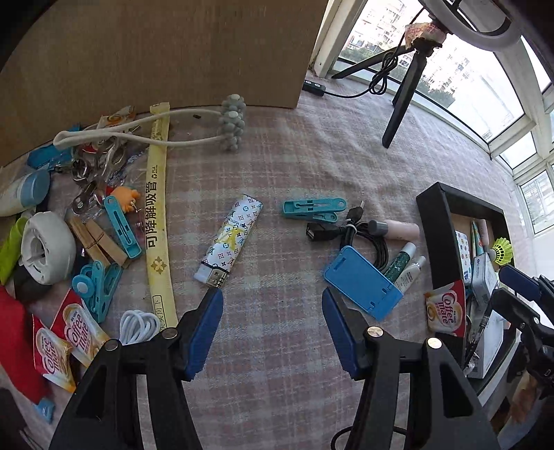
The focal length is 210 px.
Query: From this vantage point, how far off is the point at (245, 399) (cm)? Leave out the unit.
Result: 13.5
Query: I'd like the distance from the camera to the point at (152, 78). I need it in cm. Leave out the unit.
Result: 15.7
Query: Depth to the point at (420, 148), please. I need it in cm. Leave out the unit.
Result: 29.1
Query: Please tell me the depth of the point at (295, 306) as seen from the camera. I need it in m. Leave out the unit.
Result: 0.168
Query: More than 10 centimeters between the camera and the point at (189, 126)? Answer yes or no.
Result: Yes
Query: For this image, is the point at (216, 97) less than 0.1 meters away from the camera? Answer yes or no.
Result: No
